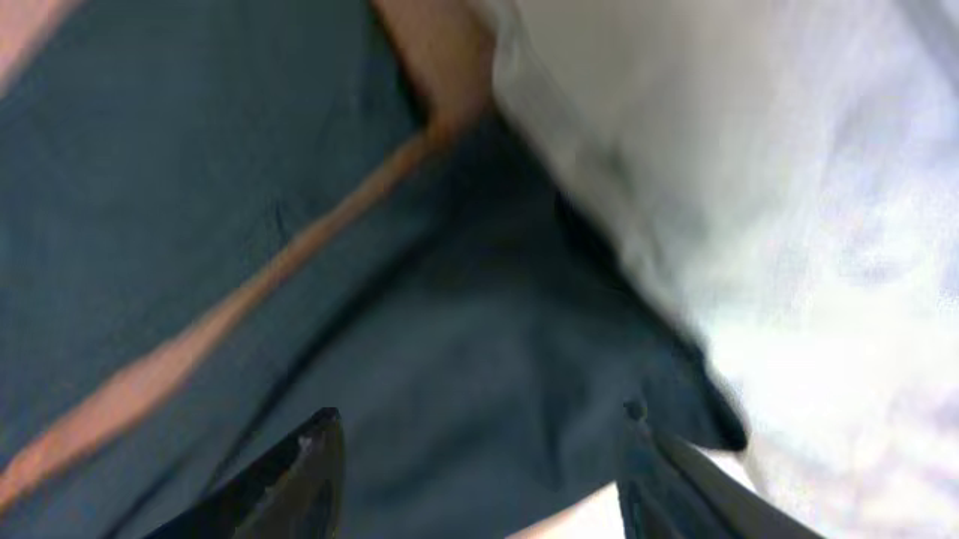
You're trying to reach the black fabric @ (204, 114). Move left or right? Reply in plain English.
Horizontally, the black fabric @ (204, 114) is offset from the gripper to the left.
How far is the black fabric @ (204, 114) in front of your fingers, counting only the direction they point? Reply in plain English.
The gripper's remaining advance to be level with the black fabric @ (204, 114) is 0.120 m.
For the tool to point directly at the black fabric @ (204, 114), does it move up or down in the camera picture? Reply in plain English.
From the wrist cam's viewpoint, getting the tool on the black fabric @ (204, 114) means going up.
